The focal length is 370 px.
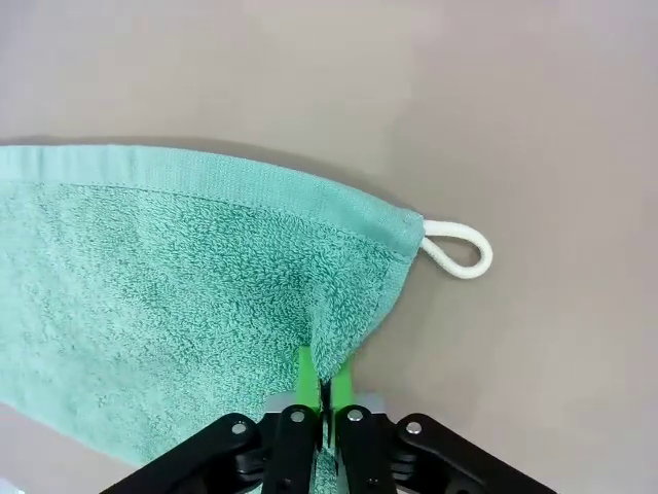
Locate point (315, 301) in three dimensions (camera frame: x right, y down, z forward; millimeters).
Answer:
(-6, 16, 129)

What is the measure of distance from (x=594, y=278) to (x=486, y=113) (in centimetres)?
8.8

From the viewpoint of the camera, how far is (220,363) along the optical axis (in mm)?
143

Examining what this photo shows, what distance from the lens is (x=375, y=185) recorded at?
13.4 centimetres

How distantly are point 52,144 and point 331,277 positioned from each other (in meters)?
0.149

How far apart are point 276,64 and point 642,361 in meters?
0.231

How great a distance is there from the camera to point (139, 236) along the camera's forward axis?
14.5 centimetres

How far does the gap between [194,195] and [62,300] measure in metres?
0.088

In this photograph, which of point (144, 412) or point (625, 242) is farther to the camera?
point (144, 412)

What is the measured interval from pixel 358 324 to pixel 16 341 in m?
0.190

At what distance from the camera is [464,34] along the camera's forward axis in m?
0.115

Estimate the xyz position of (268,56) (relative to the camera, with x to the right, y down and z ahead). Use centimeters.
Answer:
(-2.3, -7.3, 12.3)

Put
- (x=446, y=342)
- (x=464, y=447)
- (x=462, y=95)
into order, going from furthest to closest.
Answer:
(x=446, y=342) → (x=462, y=95) → (x=464, y=447)

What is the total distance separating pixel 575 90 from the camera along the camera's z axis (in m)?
0.115

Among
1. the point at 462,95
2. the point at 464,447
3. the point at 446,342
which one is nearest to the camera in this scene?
the point at 464,447

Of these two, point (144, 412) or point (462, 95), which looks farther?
point (144, 412)

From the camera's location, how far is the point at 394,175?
13.3cm

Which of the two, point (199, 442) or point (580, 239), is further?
point (580, 239)

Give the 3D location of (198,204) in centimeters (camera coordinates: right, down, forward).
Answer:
(-5.1, -2.0, 13.8)

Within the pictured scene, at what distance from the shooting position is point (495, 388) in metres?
0.156

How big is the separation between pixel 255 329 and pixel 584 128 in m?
0.154

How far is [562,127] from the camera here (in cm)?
12.0

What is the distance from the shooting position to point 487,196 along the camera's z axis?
132 mm
